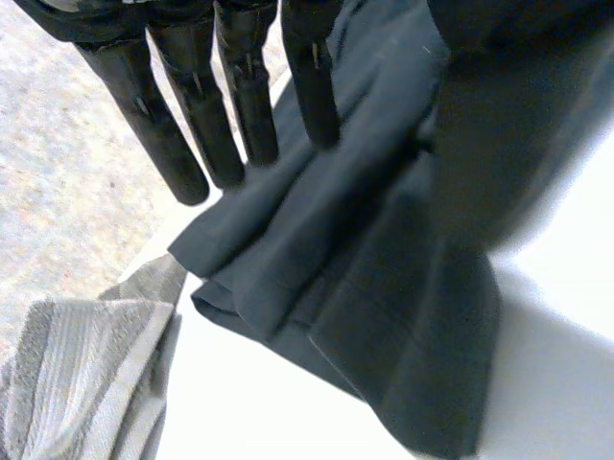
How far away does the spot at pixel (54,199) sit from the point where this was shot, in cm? Around 55.6 cm.
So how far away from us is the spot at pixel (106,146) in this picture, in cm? 57.1 cm from the camera.
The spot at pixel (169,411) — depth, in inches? Looks like 10.8 in.
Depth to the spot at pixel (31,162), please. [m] Roughly 0.531 m from the viewpoint.
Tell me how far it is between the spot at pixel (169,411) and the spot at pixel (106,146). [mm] Roughly 448 mm in a straight line.
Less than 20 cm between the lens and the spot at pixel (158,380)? No.
